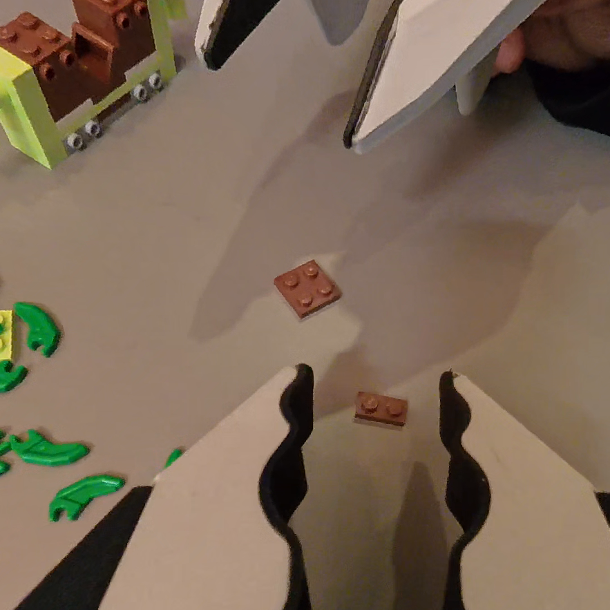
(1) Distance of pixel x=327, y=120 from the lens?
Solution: 9.5 in
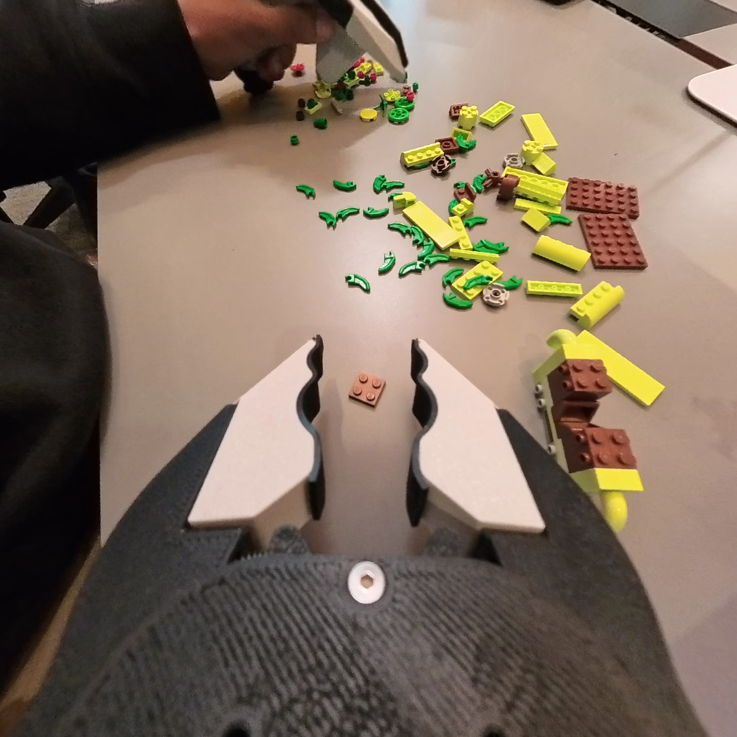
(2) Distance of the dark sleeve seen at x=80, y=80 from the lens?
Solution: 9.2 in
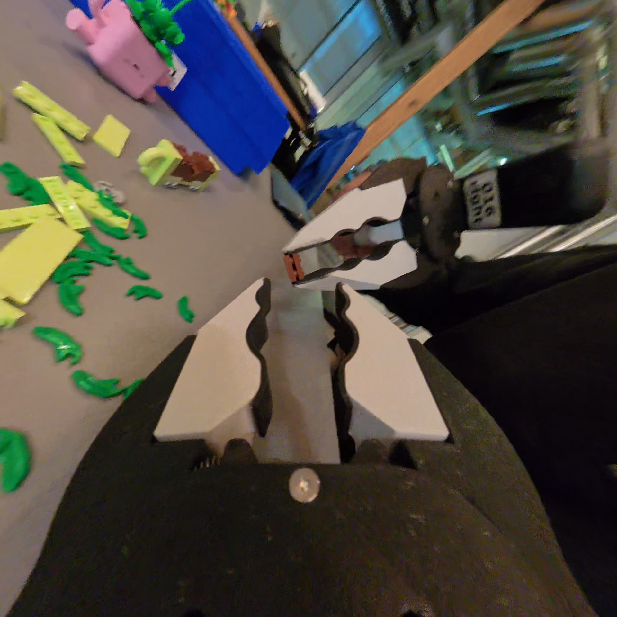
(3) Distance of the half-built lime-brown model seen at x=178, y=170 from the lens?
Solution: 8.5 in
